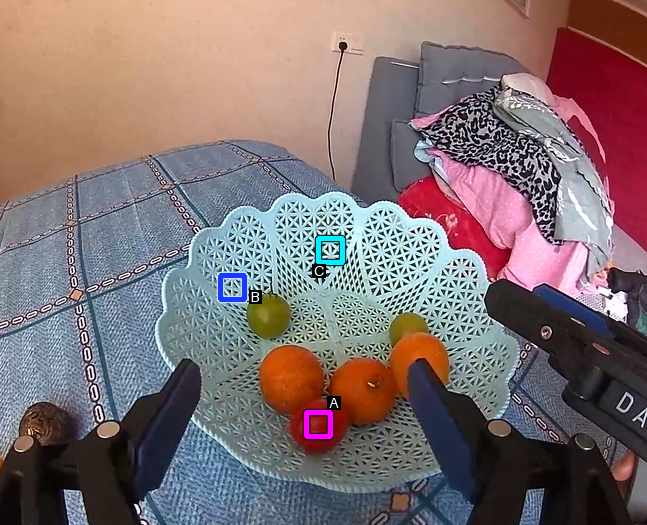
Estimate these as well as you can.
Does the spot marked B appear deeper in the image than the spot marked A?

Yes.

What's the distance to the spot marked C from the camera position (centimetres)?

26.9 cm.

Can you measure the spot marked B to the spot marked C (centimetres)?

8.9 cm.

